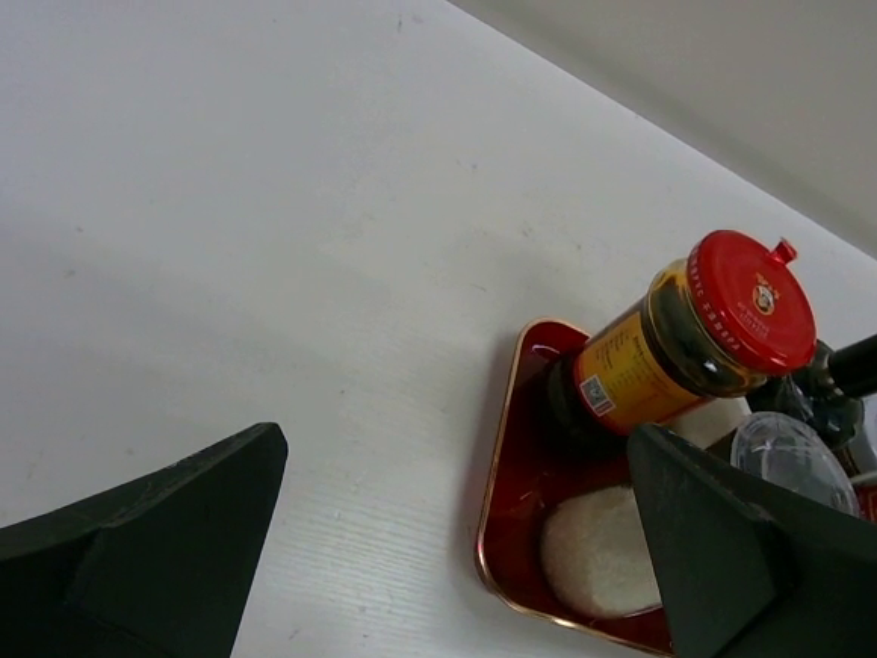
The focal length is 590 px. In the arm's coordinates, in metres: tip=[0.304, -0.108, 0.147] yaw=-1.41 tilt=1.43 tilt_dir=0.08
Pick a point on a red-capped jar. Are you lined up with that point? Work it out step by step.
Red-capped jar: at (711, 324)
Where the gripper would land if it went straight down: (317, 553)
Offset right in the picture ~ 0.110 m
Offset up in the picture ~ 0.069 m
Picture right, in the arm's axes = (cos(yaw), sin(yaw)) = (cos(-1.41), sin(-1.41)) = (0.160, -0.987)
Picture up, in the arm's axes = (-sin(yaw), cos(yaw)) = (0.987, 0.160)
Move = offset right * picture right + offset up * picture up = 0.110 * (0.160, -0.987) + 0.069 * (0.987, 0.160) = (0.086, -0.098) m
Goal = tip + move = (0.304, -0.108) + (0.086, -0.098) = (0.390, -0.206) m
Length of the move = sqrt(0.086**2 + (-0.098)**2) = 0.130 m
Lined up (within 0.02 m)? 0.130 >= 0.02, so no
